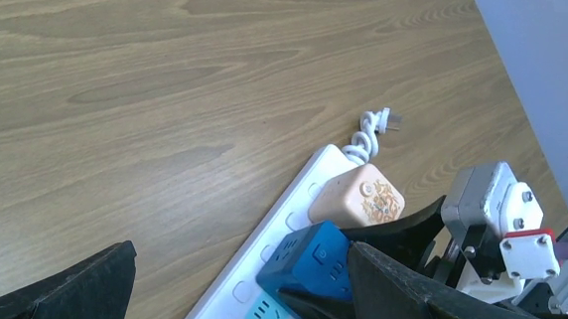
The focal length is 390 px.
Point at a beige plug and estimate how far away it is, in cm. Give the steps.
Position in the image: (357, 198)
Endpoints: (313, 203), (396, 190)
Span in pixels = √((396 - 313)² + (203 - 190)²) = 84 px
Actual span ≈ 7.6 cm
Depth = focal length · actual span / span in pixels = 390 · 7.6 / 84 = 35.3 cm
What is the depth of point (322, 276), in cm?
30.3
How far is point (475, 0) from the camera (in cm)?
67.9
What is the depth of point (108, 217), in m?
0.320
